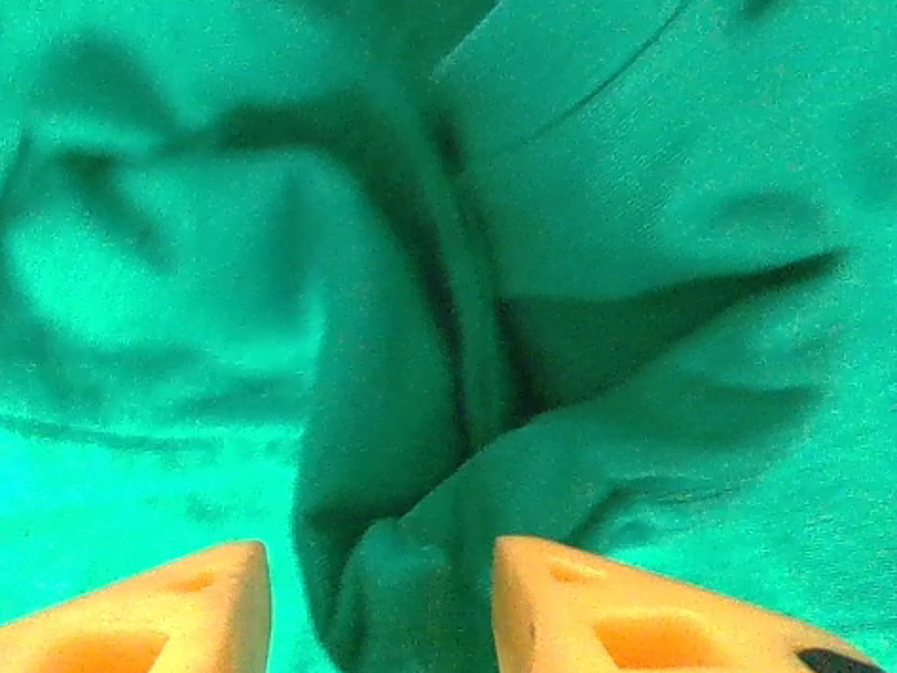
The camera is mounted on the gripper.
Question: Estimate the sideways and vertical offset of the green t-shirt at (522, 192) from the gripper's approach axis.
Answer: 3 centimeters right and 3 centimeters up

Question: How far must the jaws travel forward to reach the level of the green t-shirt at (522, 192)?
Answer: about 6 centimeters

